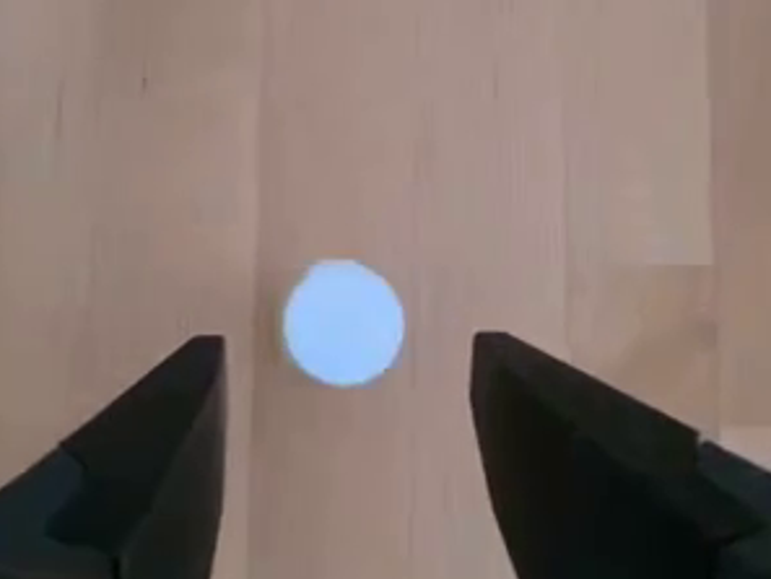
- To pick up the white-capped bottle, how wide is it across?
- Approx. 0.027m
